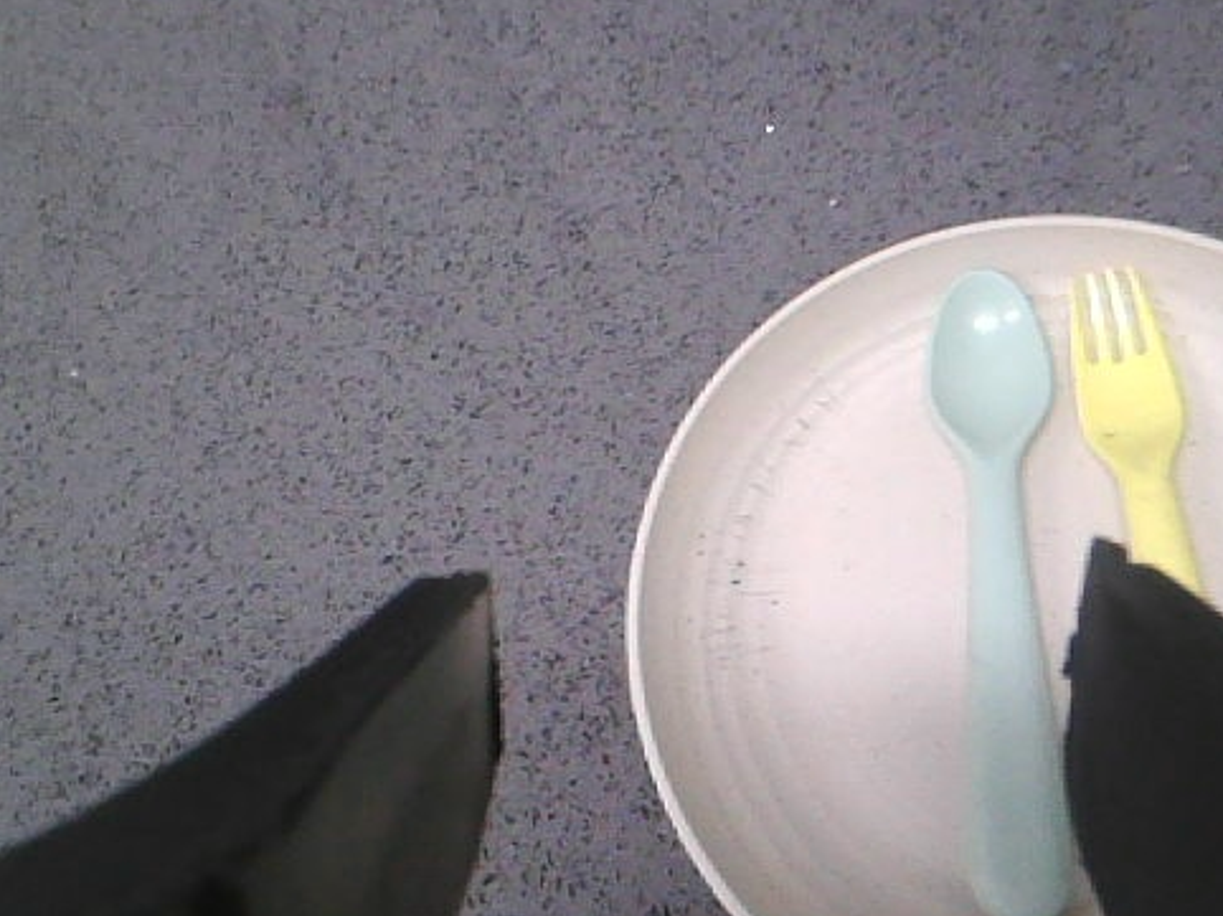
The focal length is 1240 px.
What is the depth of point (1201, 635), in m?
0.098
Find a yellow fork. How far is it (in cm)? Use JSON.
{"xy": [1132, 414], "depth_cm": 31.5}
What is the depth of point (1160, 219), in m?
0.353
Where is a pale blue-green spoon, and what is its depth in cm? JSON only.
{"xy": [990, 364], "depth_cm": 32.5}
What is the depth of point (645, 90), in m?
0.415
